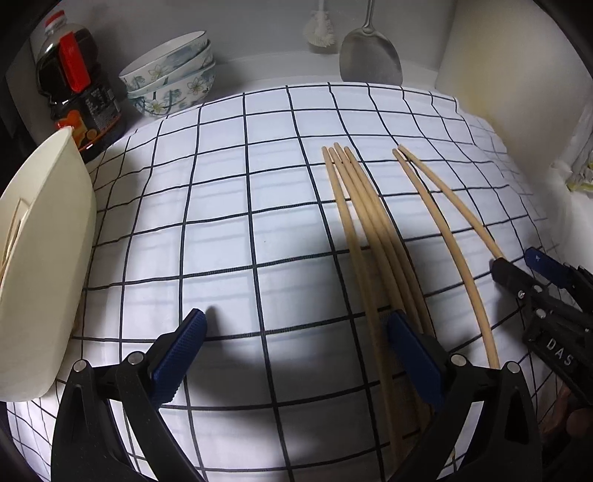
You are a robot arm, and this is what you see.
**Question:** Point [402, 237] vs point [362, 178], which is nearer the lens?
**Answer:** point [402, 237]

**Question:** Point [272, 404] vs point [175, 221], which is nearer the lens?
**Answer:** point [272, 404]

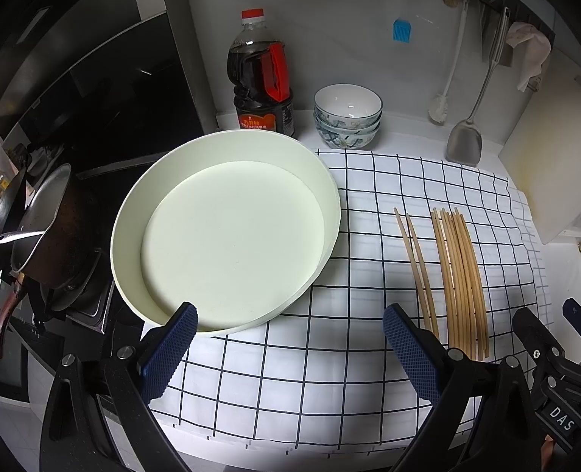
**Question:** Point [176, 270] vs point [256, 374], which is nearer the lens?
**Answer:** point [256, 374]

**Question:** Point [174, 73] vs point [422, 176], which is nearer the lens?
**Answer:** point [174, 73]

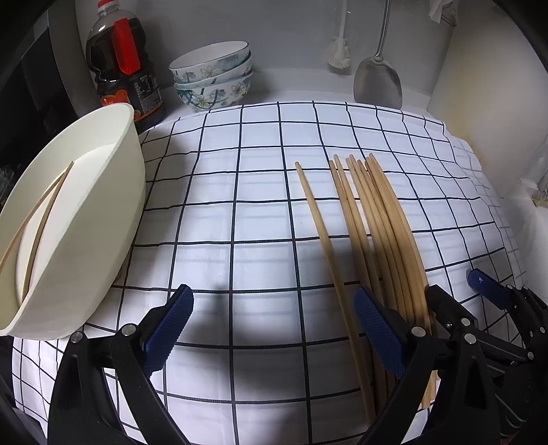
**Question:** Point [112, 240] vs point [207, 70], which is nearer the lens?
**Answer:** point [112, 240]

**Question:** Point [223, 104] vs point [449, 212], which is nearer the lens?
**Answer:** point [449, 212]

